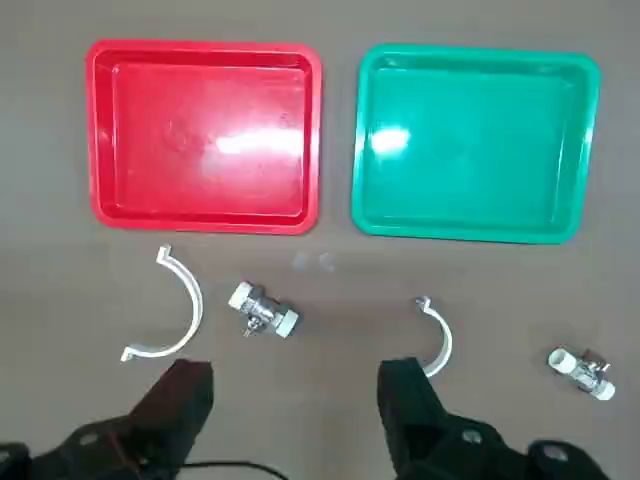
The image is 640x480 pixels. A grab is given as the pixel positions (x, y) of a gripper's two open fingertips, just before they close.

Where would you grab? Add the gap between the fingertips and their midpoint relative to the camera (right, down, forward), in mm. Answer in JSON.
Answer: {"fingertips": [[247, 331], [272, 290]], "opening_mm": 77, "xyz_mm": [-97, 103, 592]}

